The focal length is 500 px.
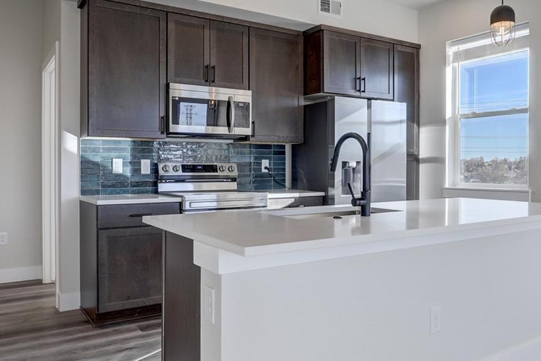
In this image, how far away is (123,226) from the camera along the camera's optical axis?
11.8 feet

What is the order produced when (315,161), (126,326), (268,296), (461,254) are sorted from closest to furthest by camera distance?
(268,296)
(461,254)
(126,326)
(315,161)

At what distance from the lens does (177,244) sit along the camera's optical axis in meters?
2.12

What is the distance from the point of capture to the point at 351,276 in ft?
6.53

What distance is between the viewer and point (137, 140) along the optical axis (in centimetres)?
426

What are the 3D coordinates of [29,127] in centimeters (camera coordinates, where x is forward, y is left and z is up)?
(501, 236, 52)

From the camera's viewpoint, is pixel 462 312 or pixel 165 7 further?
pixel 165 7

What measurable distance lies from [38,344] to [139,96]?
1.84 m

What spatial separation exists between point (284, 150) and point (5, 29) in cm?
293

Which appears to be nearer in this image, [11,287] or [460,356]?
[460,356]

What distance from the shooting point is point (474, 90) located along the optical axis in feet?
15.5

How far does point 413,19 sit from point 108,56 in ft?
10.5

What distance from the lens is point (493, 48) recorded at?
4.50 m

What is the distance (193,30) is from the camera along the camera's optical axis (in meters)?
4.03

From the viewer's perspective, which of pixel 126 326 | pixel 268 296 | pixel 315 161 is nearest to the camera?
pixel 268 296

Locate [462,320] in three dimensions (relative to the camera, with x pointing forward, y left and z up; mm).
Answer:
(2406, -935, -678)

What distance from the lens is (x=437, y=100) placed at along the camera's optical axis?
5.00 m

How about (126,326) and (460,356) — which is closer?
(460,356)

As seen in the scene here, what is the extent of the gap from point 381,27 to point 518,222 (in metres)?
3.18

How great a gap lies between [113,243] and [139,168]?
0.91 m

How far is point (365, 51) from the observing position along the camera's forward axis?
4765 mm

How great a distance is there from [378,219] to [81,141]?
270 cm

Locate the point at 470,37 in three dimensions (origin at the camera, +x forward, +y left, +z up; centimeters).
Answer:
(468, -192, 137)
